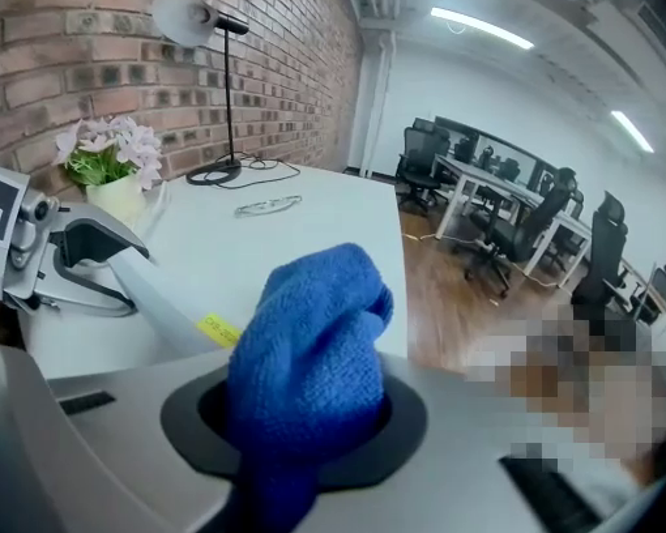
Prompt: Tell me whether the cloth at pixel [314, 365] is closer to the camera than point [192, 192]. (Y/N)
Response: Y

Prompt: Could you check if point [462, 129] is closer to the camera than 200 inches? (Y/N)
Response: Y

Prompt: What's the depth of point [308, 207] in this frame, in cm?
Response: 38.9 centimetres

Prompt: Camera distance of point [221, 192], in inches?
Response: 15.0 inches

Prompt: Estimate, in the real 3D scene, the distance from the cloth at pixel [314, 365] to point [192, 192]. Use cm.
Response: 47.6 centimetres

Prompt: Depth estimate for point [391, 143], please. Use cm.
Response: 304.1 centimetres

